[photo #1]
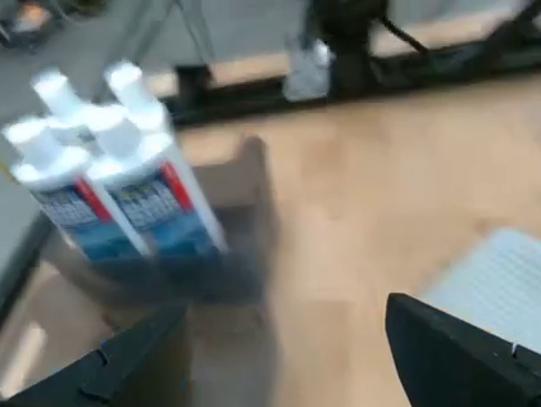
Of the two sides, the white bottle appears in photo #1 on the left.
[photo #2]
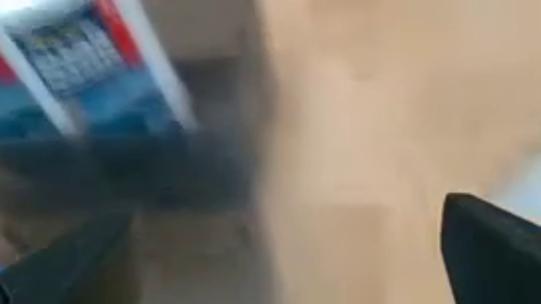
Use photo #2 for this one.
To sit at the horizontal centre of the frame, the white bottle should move right.
